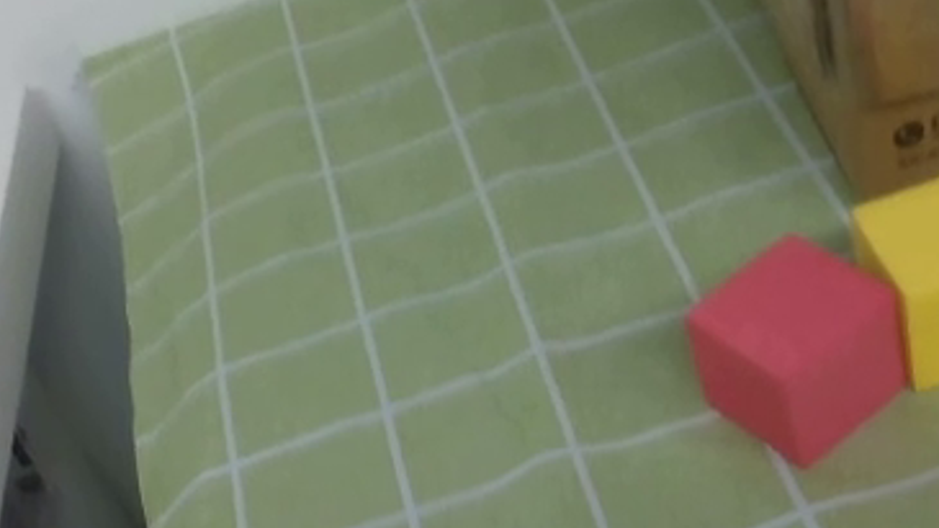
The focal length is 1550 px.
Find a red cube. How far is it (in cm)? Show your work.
Position in the image: (798, 341)
Edges: (723, 411), (880, 280)
Apparent size = sqrt((880 - 723)**2 + (411 - 280)**2) = 204 px
True size ~ 5.6 cm
Depth = focal length * true size / apparent size = 1550 * 5.6 / 204 = 42.5 cm
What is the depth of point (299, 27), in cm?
68.2
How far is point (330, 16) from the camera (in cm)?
68.0
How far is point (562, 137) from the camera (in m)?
0.568
